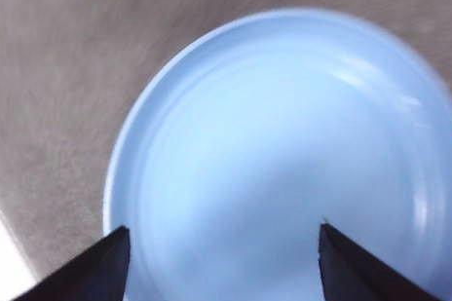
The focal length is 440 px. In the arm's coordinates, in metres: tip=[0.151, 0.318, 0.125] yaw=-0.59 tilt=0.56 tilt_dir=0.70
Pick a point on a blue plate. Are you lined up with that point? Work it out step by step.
Blue plate: pixel (295, 119)
Spot straight below the gripper: (189, 224)
Error right in the picture ≈ 0.056 m
Error up in the picture ≈ 0.057 m
Picture right, in the arm's axes = (cos(yaw), sin(yaw)) = (cos(-0.59), sin(-0.59)) = (0.831, -0.556)
Picture up, in the arm's axes = (-sin(yaw), cos(yaw)) = (0.556, 0.831)
Move = error right * picture right + error up * picture up = 0.056 * (0.831, -0.556) + 0.057 * (0.556, 0.831) = (0.078, 0.016) m
Target = tip + move = (0.151, 0.318) + (0.078, 0.016) = (0.229, 0.334) m
Distance to move = sqrt(0.078^2 + 0.016^2) = 0.080 m
Lined up (within 0.02 m)? 0.080 >= 0.02, so no
